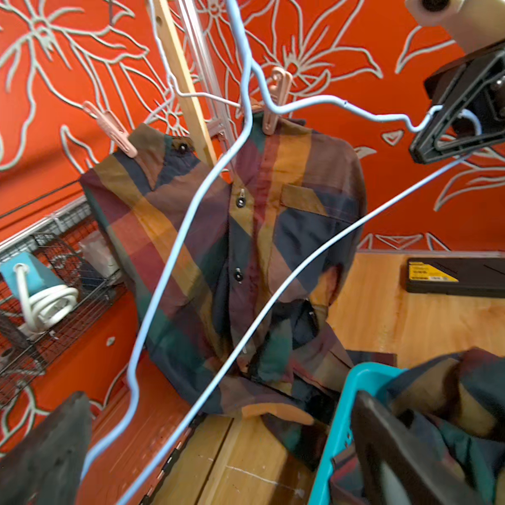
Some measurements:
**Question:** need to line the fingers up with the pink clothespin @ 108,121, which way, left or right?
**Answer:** Left.

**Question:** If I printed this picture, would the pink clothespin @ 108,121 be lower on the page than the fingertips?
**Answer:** No.

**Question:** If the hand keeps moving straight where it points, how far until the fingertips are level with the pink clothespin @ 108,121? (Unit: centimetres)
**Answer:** 31.4 centimeters.

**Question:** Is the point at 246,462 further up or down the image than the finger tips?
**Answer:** Down.

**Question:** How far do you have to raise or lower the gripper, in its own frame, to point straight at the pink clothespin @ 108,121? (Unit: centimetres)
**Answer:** Up 5.7 centimeters.

